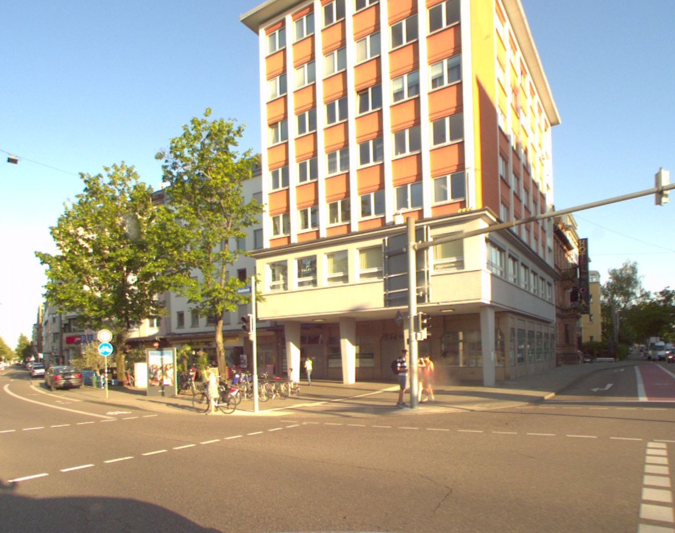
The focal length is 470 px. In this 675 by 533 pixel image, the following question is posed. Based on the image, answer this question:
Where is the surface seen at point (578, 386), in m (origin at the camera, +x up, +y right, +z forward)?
(-6.03, 12.17, 23.83)

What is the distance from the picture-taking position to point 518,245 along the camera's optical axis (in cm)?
2906

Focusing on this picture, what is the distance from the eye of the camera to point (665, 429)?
9350 millimetres

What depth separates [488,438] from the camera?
8673mm

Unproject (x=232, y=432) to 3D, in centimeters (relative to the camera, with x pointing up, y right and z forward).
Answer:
(-369, -239, 1016)

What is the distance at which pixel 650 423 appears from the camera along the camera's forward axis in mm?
10367

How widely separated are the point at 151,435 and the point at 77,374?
2336cm

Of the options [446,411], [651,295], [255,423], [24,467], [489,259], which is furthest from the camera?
[651,295]

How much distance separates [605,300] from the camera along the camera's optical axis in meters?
75.7

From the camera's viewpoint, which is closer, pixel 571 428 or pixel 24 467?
pixel 24 467

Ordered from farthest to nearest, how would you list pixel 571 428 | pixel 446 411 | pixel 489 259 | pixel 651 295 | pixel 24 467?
pixel 651 295
pixel 489 259
pixel 446 411
pixel 571 428
pixel 24 467

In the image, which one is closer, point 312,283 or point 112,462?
point 112,462

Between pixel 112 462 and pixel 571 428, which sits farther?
pixel 571 428

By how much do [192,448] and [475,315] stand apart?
76.6ft

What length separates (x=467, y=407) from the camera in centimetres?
1521

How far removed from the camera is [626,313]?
69.3 meters

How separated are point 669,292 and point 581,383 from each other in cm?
5488

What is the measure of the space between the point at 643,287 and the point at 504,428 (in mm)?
71880

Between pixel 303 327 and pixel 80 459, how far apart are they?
2702 cm

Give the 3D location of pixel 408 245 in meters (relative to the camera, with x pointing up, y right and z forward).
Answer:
(0.59, 2.30, 16.05)

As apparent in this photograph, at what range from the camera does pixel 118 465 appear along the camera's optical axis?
6658 millimetres

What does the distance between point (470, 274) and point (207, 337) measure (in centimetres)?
2553

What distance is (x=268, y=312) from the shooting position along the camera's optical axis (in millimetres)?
28487
